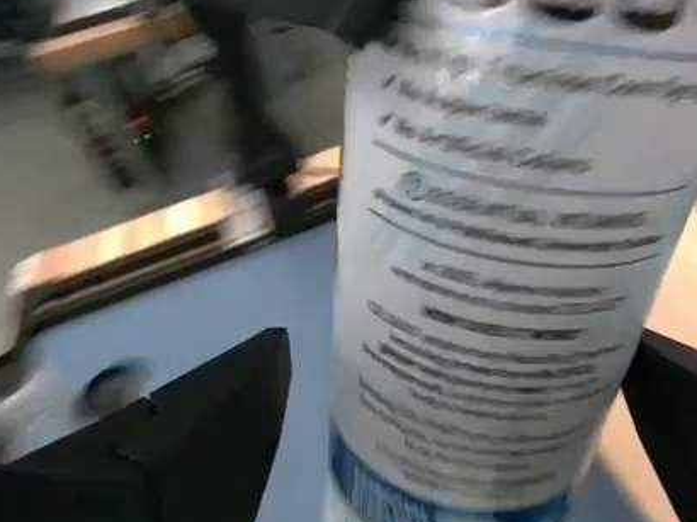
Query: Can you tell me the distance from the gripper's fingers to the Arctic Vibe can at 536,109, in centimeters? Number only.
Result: 5.9
